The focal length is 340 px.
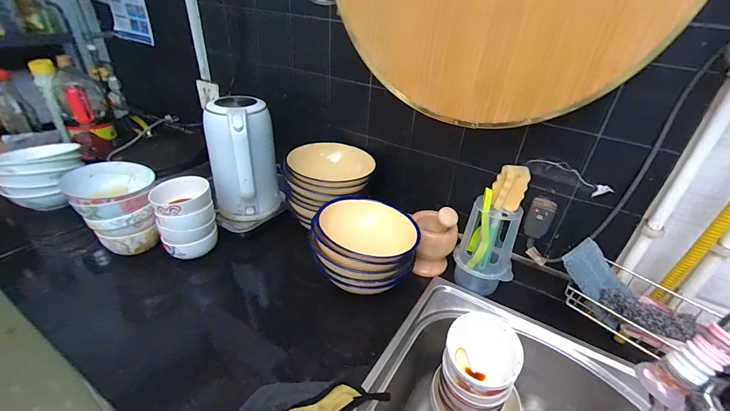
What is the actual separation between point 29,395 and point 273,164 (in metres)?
0.837

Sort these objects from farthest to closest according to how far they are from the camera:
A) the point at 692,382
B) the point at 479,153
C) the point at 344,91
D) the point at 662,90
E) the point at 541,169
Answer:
the point at 344,91 → the point at 479,153 → the point at 541,169 → the point at 662,90 → the point at 692,382

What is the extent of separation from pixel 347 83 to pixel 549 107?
0.446m

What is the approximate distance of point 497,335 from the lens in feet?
1.808

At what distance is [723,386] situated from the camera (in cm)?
42.3

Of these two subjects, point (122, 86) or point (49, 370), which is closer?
point (49, 370)

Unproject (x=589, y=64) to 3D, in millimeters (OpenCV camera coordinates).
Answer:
(290, -181, 431)

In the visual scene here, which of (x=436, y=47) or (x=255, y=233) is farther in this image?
(x=255, y=233)

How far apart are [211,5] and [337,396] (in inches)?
39.28

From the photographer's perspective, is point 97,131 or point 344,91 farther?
point 97,131

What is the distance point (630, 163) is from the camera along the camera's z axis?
0.531 m

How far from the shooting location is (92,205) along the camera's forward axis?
0.607m

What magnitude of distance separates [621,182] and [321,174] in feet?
1.784

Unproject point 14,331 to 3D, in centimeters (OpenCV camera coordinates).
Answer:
(-76.5, 27.5, 75.6)

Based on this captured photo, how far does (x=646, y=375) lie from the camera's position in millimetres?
313

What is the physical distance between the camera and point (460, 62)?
484 mm

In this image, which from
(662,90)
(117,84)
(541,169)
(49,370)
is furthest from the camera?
(117,84)

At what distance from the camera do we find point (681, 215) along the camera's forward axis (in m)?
0.525

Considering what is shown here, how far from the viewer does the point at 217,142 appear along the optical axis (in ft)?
2.508

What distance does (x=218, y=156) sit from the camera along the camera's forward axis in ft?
2.572

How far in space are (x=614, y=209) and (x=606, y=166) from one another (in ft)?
0.247

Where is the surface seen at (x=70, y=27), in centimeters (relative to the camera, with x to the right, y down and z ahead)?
(-88.4, -53.6, 105.0)

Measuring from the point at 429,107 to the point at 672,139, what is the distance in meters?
0.360
